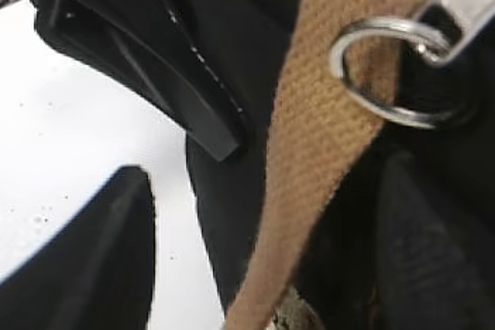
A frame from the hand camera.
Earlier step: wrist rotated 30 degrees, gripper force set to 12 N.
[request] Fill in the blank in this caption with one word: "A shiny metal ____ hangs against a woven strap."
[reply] Ring
[request] How far is it from the fingertips to the tan strap at pixel (313, 117) in inches? Answer in JSON.
[reply] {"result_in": 1.4}
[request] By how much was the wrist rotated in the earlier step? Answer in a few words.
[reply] 30 degrees
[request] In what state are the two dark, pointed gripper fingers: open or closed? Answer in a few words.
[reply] Open, held apart
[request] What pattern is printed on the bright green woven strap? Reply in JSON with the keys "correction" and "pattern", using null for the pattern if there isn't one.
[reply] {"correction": "The woven strap is tan, not bright green", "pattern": null}
